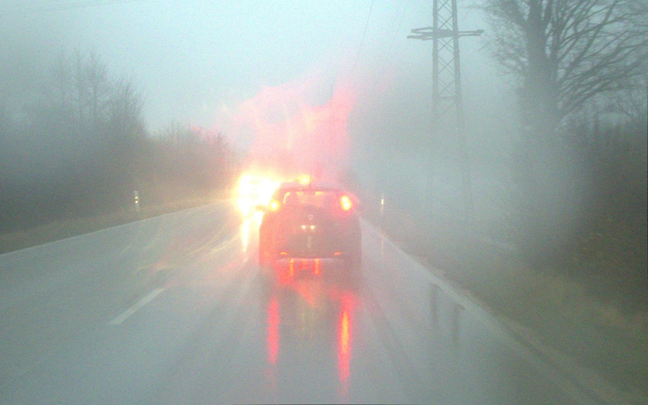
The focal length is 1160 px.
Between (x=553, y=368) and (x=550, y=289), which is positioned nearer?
(x=553, y=368)

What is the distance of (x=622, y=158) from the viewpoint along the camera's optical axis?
1931 centimetres

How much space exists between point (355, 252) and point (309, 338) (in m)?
1.48

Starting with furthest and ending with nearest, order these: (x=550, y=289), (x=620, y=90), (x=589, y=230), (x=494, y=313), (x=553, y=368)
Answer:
(x=620, y=90) → (x=589, y=230) → (x=550, y=289) → (x=494, y=313) → (x=553, y=368)

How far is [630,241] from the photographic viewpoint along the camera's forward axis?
16678 millimetres

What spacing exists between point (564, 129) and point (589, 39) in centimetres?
208

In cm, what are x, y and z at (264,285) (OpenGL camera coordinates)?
(-87, -132, -1763)

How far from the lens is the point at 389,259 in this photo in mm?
17499

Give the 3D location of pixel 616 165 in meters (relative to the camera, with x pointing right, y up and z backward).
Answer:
(4.76, 0.52, -18.65)

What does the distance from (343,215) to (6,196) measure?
72.1 feet

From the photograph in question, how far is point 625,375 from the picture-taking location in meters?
9.36

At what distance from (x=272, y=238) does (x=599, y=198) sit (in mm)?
5585

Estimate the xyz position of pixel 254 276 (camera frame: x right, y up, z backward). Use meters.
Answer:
(-1.02, -1.17, -17.48)

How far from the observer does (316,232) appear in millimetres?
17559

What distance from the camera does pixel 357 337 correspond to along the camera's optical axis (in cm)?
1760

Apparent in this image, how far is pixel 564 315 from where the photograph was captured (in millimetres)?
12719

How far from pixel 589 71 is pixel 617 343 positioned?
628 inches

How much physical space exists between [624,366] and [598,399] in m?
1.34

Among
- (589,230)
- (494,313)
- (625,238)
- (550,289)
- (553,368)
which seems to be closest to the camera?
(553,368)

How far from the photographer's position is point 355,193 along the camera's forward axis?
702 inches

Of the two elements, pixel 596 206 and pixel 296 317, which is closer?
pixel 296 317

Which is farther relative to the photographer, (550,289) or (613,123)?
(613,123)

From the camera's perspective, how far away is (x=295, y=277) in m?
17.6
